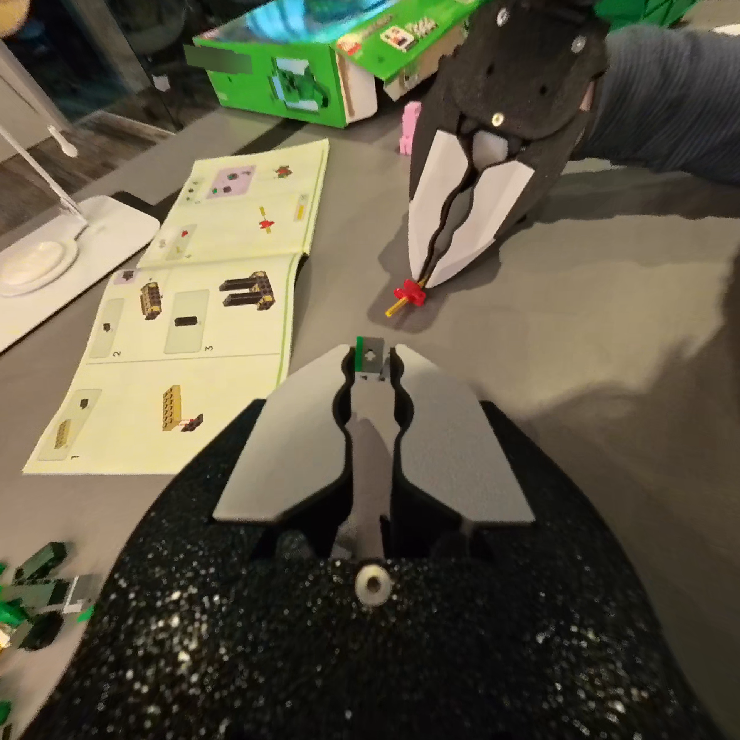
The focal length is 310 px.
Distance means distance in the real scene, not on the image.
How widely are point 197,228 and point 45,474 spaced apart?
0.822 feet

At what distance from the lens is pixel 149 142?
2.177 metres

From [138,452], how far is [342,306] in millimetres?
173

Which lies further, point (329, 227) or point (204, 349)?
point (329, 227)

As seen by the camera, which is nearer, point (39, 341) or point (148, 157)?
point (39, 341)

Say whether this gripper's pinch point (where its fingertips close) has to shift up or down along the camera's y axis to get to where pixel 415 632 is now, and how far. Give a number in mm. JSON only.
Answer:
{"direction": "down", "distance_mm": 47}

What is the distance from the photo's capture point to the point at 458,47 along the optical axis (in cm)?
17.2

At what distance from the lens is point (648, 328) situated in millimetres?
198

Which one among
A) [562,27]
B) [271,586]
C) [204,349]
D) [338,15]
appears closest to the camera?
[271,586]

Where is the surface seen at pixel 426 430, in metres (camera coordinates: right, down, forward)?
(0.016, 0.016, 0.085)

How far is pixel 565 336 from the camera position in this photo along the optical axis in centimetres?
20.4

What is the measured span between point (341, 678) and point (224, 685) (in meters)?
0.015

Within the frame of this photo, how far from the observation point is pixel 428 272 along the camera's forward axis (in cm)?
25.0

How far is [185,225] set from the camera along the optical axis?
13.09 inches

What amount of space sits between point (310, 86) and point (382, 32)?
96mm

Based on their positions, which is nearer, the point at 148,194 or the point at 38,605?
the point at 38,605

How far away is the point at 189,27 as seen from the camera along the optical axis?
2.073 meters

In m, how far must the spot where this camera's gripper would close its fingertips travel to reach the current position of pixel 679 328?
0.201

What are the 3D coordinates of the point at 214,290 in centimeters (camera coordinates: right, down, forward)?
(-12.7, -6.5, 25.4)

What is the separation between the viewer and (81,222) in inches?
14.02

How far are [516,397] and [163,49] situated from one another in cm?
307.2

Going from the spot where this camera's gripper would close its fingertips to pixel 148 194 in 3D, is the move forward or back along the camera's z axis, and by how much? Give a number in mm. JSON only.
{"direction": "forward", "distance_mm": 241}

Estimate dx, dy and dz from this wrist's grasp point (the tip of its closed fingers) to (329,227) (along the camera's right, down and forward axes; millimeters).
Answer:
(-39, -128, 155)

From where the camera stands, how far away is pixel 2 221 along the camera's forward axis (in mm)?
1896

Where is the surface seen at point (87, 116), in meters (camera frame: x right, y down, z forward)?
(-2.429, -2.180, 2.671)

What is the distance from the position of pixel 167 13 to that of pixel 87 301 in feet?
9.774

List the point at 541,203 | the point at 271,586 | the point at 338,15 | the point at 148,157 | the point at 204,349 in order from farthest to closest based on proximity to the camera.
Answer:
the point at 148,157, the point at 338,15, the point at 541,203, the point at 204,349, the point at 271,586
